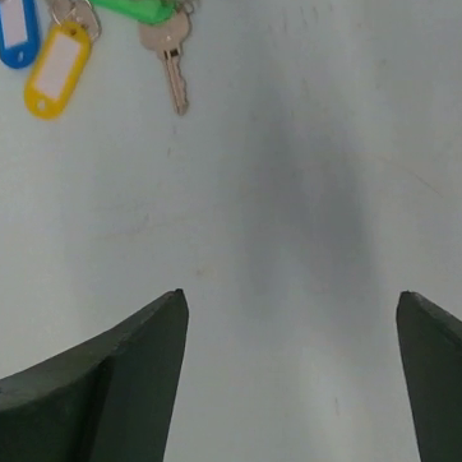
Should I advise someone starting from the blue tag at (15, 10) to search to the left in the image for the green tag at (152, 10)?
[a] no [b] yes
a

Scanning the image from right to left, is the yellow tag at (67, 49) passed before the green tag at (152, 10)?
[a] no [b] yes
a

